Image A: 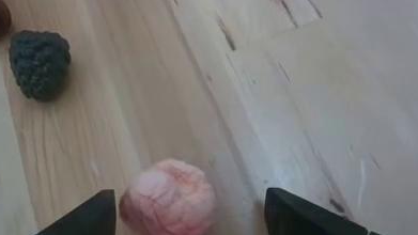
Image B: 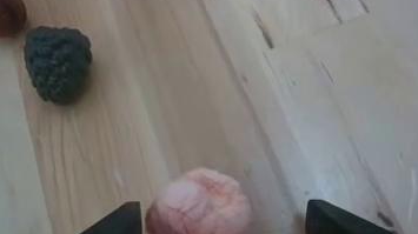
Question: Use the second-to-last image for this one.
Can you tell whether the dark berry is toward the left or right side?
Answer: left

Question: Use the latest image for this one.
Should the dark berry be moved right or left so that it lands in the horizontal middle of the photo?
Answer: right

